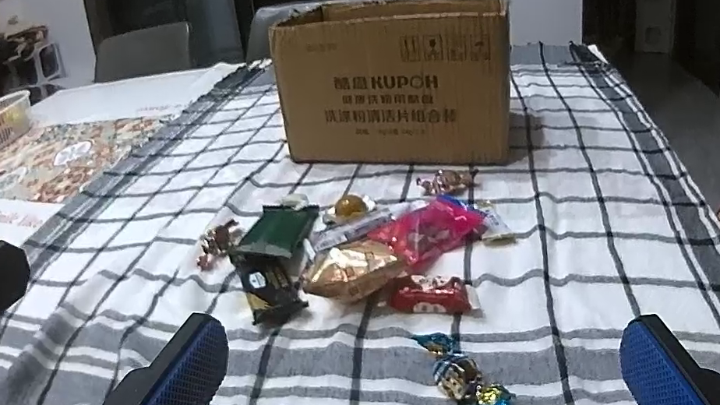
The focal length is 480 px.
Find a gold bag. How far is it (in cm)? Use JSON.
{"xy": [351, 269], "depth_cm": 30.0}
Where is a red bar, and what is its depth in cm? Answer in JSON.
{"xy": [433, 294], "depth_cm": 30.0}
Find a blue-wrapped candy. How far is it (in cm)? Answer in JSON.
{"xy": [463, 375], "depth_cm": 24.2}
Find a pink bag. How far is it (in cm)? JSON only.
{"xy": [435, 225], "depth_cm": 36.5}
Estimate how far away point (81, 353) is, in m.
0.273
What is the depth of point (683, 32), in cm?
309.3
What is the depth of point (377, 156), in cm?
49.5
